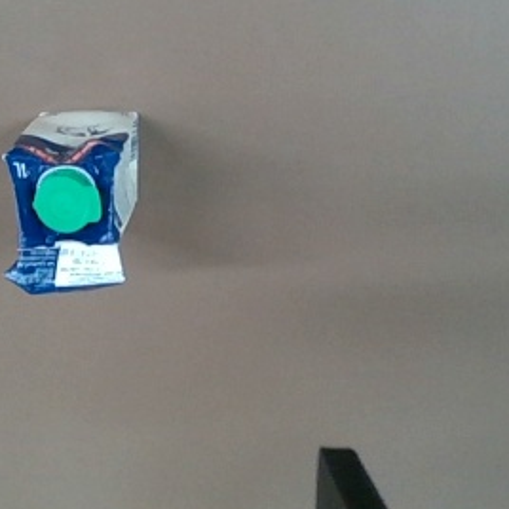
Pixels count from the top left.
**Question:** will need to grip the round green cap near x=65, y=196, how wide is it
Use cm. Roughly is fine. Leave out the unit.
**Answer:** 3

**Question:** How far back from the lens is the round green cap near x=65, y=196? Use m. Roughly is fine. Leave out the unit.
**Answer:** 0.37

